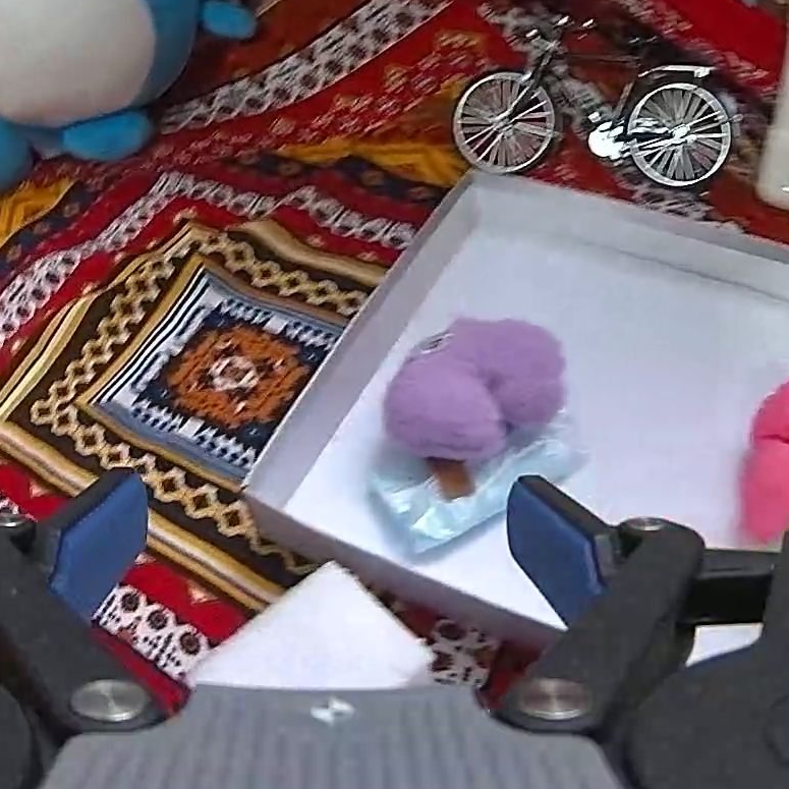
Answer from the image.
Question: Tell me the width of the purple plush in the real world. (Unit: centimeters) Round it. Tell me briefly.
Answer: Close to 7 centimeters.

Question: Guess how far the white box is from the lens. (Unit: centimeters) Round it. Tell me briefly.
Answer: 37 centimeters or so.

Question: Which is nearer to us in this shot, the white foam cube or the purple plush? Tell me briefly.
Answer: The white foam cube is closest.

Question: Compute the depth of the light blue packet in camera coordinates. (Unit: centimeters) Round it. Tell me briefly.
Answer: The camera is 28 centimeters from the light blue packet.

